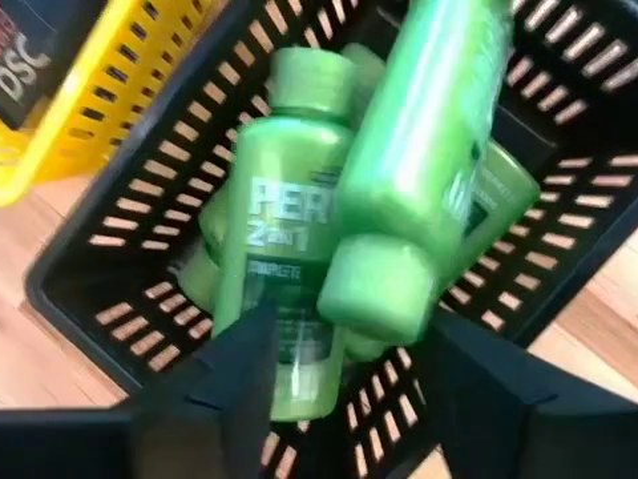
right or left: gripper position relative to the green bottle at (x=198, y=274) in the photo?
Answer: Right.
In this photo, is the gripper on the right or the left side of the black bin at (x=612, y=113)?
Answer: Left.
Which direction on screen, down or up, brings the black bin at (x=612, y=113) to the green bottle?
Answer: Down.
With a forward move of 3 inches, do the fingertips end up beyond where they'd be level with the black bin at (x=612, y=113)? Write 1 for yes and 0 for no.
Answer: 1
